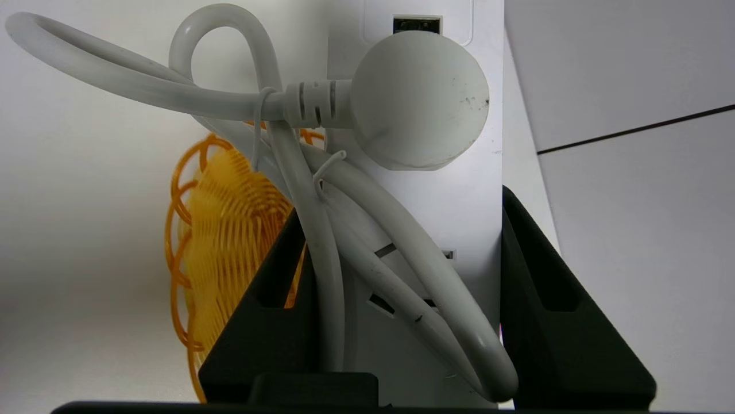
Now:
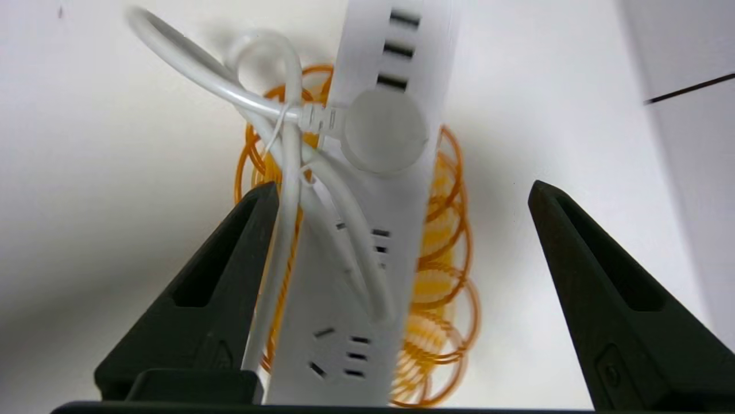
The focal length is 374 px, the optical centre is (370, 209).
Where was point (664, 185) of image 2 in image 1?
[554, 223]
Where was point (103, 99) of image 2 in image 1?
[63, 110]
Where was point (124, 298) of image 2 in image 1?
[69, 315]
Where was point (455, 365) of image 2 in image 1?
hidden
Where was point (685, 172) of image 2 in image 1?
[569, 214]
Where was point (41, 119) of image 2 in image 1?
out of view
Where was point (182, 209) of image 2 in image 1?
[141, 225]
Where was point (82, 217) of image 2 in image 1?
[28, 228]
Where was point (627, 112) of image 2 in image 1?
[529, 163]
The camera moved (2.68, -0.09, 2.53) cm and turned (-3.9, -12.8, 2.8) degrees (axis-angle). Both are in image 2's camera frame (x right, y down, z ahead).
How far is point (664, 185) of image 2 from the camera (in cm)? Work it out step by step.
Same point in image 1: (554, 223)
Lens distortion: small
Corrected for the turn = (554, 223) rotated by (3.9, 12.8, -2.8) degrees = (673, 185)
Parallax in x = 673 - 664 = 9 px, too small to triangulate
Depth ~ 31.8 cm
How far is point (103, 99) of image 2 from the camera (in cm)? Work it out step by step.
Same point in image 1: (63, 110)
Lens distortion: small
Corrected for the turn = (63, 110) rotated by (3.9, 12.8, -2.8) degrees = (175, 110)
Parallax in x = 175 - 103 = 72 px
Pixels from centre = 175 - 370 = -195 px
Depth = (focal length * move right - pixels from centre * move ahead) / parallax = (374 * 2.68 - (-195) * 2.53) / 72 = (1002.32 - (-493.35)) / 72 = 1495.67 / 72 = 20.8 cm
